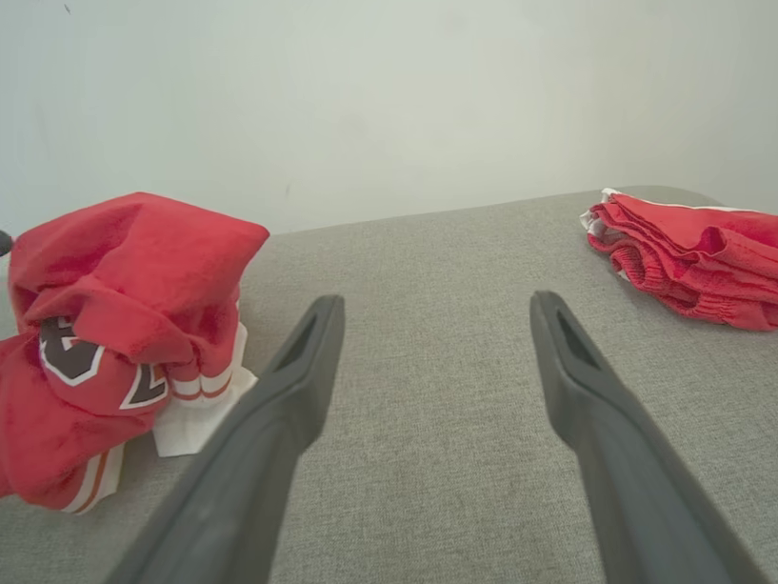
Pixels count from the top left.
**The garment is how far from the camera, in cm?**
18.5 centimeters

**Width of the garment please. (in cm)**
11.0 centimeters

